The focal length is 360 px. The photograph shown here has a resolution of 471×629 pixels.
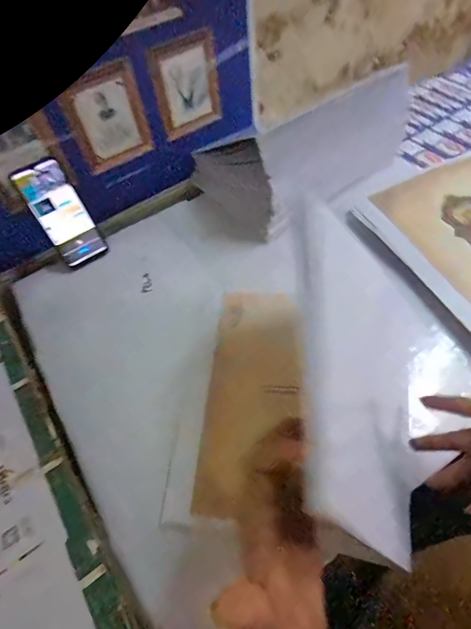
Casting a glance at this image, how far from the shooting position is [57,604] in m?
0.32

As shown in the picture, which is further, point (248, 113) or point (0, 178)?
point (248, 113)

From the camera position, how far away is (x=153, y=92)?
1.948ft

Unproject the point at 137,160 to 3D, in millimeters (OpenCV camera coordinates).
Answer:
(-176, -275, 651)

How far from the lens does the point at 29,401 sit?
0.44 metres

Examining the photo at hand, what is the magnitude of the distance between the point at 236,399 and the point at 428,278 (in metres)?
0.33

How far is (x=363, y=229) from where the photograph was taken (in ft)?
1.96

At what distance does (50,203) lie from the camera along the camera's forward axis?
0.57m

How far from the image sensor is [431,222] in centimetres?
57.1

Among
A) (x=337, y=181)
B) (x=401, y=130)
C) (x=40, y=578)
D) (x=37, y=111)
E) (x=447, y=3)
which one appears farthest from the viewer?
(x=447, y=3)

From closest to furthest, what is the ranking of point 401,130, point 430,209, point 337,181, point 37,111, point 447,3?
point 37,111, point 430,209, point 337,181, point 401,130, point 447,3

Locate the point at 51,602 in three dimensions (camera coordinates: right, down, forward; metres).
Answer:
(-0.165, 0.258, 0.326)

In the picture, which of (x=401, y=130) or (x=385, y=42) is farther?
(x=385, y=42)

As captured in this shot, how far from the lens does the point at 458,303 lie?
0.49 meters

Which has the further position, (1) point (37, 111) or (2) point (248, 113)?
(2) point (248, 113)

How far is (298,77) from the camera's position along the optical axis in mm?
754

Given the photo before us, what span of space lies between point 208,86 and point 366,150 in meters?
0.32

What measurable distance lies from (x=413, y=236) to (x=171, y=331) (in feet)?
1.31

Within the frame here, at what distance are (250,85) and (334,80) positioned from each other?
0.25m

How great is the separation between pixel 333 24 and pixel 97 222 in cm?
63.2

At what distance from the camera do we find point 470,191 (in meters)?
0.59

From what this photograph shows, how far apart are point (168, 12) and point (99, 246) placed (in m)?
0.36

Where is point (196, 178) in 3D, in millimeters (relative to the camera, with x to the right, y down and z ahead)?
(-77, -265, 709)
